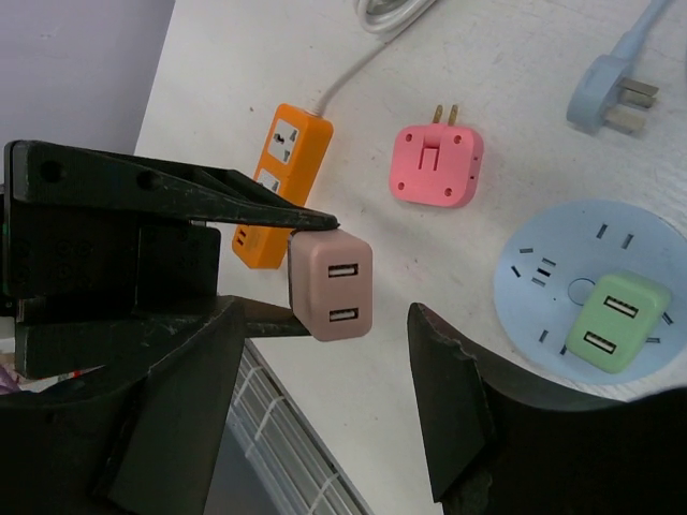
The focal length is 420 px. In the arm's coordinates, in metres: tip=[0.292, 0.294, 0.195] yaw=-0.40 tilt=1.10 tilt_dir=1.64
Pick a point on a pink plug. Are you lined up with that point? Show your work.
Pink plug: pixel (437, 156)
Spot straight below the gripper: (362, 307)
Error right in the image ≈ -0.042 m, after correcting for the viewing angle (in raw pixels, the point is right of the landing spot)
Error up in the image ≈ 0.099 m
Image right, in the arm's axes = (cos(yaw), sin(yaw)) = (cos(-0.40), sin(-0.40)) = (0.921, -0.389)
Image up, in the arm's axes = (-sin(yaw), cos(yaw)) = (0.389, 0.921)
Move = error right × image right + error up × image up = -0.042 × (0.921, -0.389) + 0.099 × (0.389, 0.921) = (0.000, 0.108) m
Target = tip + move = (0.292, 0.294) + (0.000, 0.108) = (0.292, 0.402) m
Length of the move = √(0.000² + 0.108²) = 0.108 m
Lined up (within 0.02 m)? 0.108 ≥ 0.02, so no
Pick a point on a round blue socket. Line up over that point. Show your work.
Round blue socket: pixel (578, 241)
Spot straight below the gripper: (362, 307)
Error right in the image ≈ 0.049 m
Error up in the image ≈ 0.033 m
Image right, in the arm's axes = (cos(yaw), sin(yaw)) = (cos(-0.40), sin(-0.40)) = (0.921, -0.389)
Image up, in the arm's axes = (-sin(yaw), cos(yaw)) = (0.389, 0.921)
Move = error right × image right + error up × image up = 0.049 × (0.921, -0.389) + 0.033 × (0.389, 0.921) = (0.058, 0.011) m
Target = tip + move = (0.292, 0.294) + (0.058, 0.011) = (0.350, 0.305) m
Length of the move = √(0.058² + 0.011²) = 0.059 m
Already lined up (within 0.02 m)? 0.059 ≥ 0.02, so no
